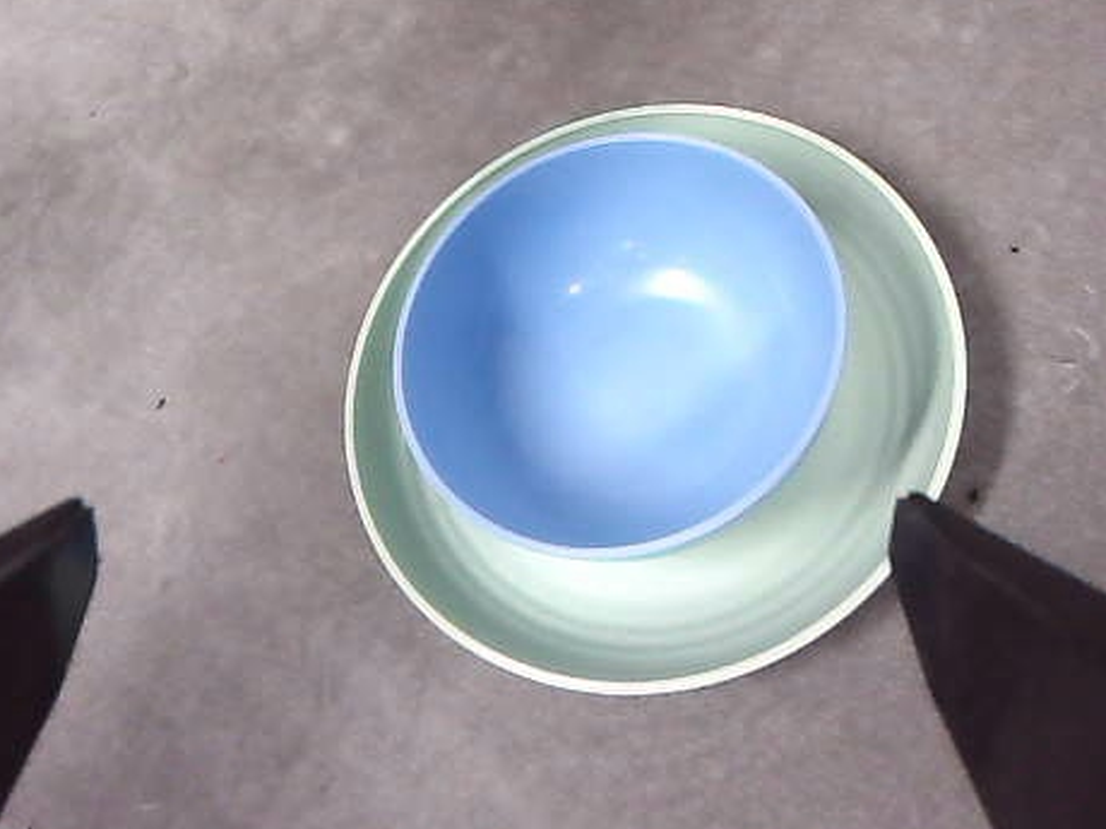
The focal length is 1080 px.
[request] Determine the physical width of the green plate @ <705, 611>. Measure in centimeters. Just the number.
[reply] 19.8
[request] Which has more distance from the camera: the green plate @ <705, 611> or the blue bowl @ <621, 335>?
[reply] blue bowl
